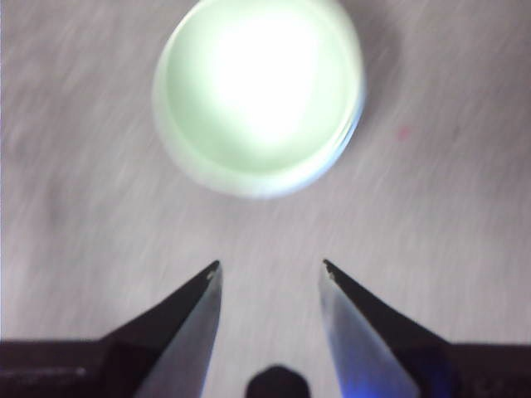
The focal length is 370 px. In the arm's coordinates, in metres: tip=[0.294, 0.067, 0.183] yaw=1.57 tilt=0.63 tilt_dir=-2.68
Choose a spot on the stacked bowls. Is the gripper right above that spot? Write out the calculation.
Stacked bowls: at (259, 93)
Going straight down, the gripper lands at: (337, 269)
Error right in the picture ~ -0.056 m
Error up in the picture ~ 0.141 m
Picture right, in the arm's axes = (cos(yaw), sin(yaw)) = (cos(1.57), sin(1.57)) = (0.001, 1.000)
Picture up, in the arm's axes = (-sin(yaw), cos(yaw)) = (-1.000, 0.001)
Move = error right * picture right + error up * picture up = -0.056 * (0.001, 1.000) + 0.141 * (-1.000, 0.001) = (-0.141, -0.056) m
New position = tip + move = (0.294, 0.067) + (-0.141, -0.056) = (0.153, 0.011) m
Length of the move = sqrt((-0.141)**2 + (-0.056)**2) = 0.152 m
Lined up (within 0.02 m)? 0.152 >= 0.02, so no
